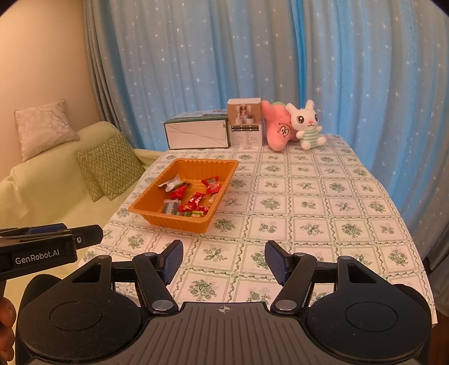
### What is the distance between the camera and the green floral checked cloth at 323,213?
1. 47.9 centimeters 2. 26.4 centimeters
1. 47.9 centimeters

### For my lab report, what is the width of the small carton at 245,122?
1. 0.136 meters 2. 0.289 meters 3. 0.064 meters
1. 0.136 meters

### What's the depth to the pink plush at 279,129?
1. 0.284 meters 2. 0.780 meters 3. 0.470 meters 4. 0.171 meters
2. 0.780 meters

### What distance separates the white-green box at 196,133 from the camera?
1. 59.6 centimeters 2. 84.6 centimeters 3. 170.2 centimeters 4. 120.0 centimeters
2. 84.6 centimeters

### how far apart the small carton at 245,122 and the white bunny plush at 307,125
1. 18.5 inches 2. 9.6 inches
2. 9.6 inches

